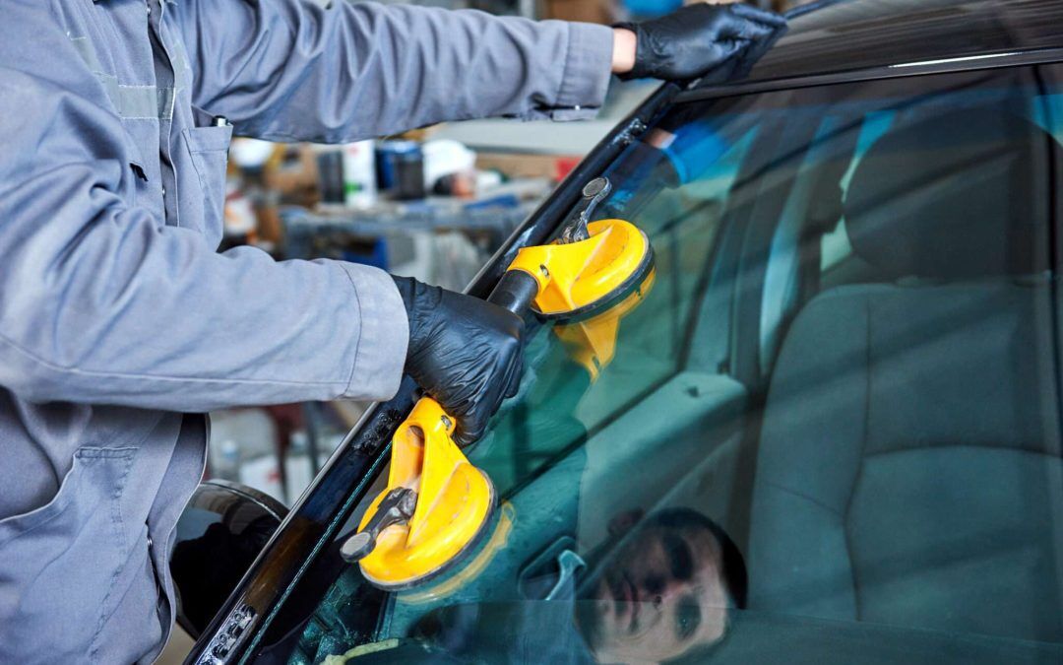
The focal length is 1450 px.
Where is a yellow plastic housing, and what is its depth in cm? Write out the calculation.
Pixel: (437, 502)
Edge pixels: (407, 585), (446, 415)
Size in pixels = √((446 - 407)² + (585 - 415)²) = 174 px
Actual size ≈ 13.5 cm
Distance = focal length · actual size / size in pixels = 1450 · 13.5 / 174 = 112.5 cm
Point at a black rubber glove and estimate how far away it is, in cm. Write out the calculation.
Pixel: (463, 353)
Edge pixels: (415, 280), (490, 416)
Size in pixels = √((490 - 415)² + (416 - 280)²) = 155 px
Actual size ≈ 12.7 cm
Distance = focal length · actual size / size in pixels = 1450 · 12.7 / 155 = 118.8 cm
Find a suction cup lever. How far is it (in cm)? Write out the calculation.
Pixel: (381, 521)
Edge pixels: (343, 560), (412, 491)
Size in pixels = √((412 - 343)² + (560 - 491)²) = 98 px
Actual size ≈ 7.4 cm
Distance = focal length · actual size / size in pixels = 1450 · 7.4 / 98 = 109.5 cm
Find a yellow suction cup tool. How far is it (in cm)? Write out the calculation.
Pixel: (426, 446)
Edge pixels: (372, 580), (618, 220)
Size in pixels = √((618 - 372)² + (580 - 220)²) = 436 px
Actual size ≈ 35.0 cm
Distance = focal length · actual size / size in pixels = 1450 · 35.0 / 436 = 116.4 cm
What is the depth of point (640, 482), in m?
1.32
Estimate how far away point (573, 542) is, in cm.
123.3
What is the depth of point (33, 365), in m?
1.03
